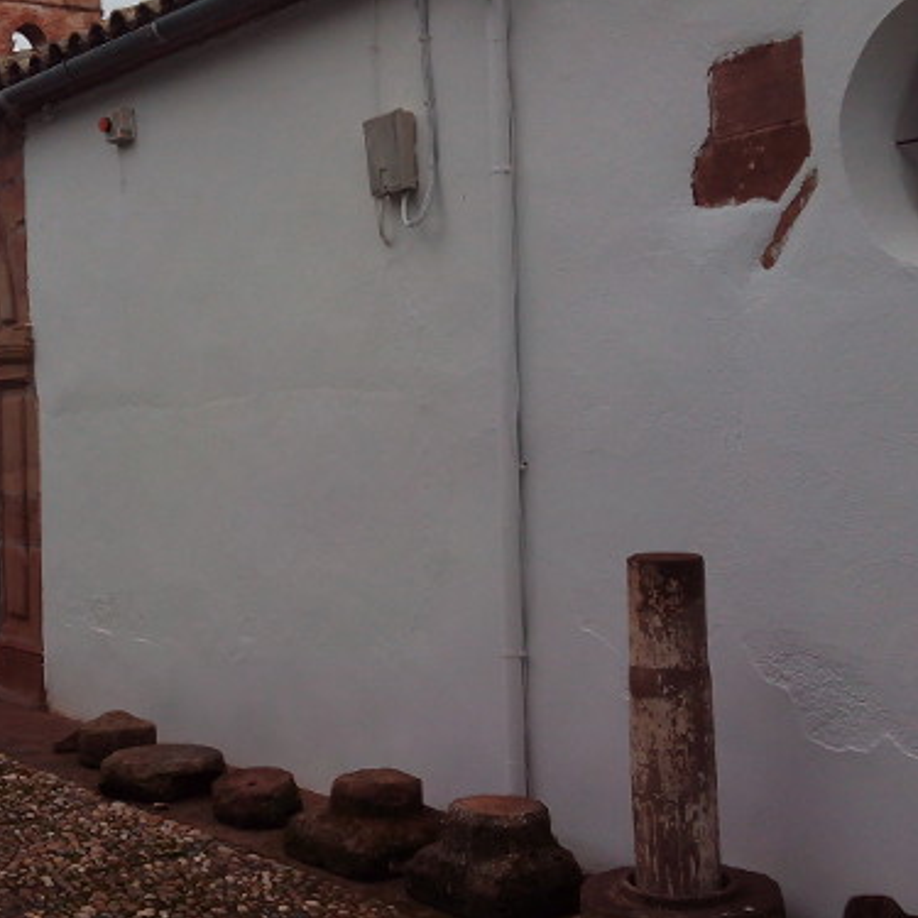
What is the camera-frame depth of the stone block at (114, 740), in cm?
623.4
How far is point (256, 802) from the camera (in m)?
5.199
